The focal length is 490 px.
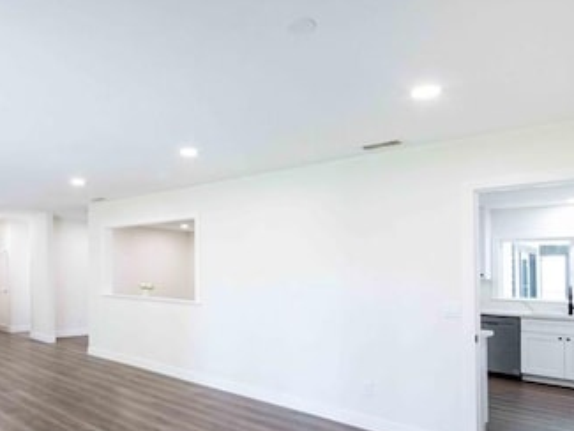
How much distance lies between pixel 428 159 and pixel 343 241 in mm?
1017

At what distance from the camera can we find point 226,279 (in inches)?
228

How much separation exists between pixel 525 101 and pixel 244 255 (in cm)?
311

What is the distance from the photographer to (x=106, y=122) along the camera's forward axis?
3612mm

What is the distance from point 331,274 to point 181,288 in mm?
6512

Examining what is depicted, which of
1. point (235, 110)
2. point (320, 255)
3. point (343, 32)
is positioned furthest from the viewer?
point (320, 255)

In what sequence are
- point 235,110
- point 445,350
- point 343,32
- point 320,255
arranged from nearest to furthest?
1. point 343,32
2. point 235,110
3. point 445,350
4. point 320,255

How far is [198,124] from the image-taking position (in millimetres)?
3746

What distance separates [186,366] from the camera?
6.06 meters

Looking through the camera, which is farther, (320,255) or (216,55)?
(320,255)

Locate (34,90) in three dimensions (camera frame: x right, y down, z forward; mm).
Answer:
(-1601, -788, 2939)

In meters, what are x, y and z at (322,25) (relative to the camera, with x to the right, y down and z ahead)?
(0.13, -0.85, 2.41)

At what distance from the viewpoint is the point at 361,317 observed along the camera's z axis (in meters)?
4.67

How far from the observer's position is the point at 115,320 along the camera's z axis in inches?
278

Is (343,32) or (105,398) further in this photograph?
(105,398)

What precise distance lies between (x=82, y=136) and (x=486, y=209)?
5950 millimetres

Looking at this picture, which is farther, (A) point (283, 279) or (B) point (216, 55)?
(A) point (283, 279)

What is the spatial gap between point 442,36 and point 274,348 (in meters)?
3.60

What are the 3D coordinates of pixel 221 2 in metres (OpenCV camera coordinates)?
(-0.30, -0.88, 2.15)

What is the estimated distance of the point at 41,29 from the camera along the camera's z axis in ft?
7.34

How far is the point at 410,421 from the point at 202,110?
309 centimetres

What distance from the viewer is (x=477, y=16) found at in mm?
2438

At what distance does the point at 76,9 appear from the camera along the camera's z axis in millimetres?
2106
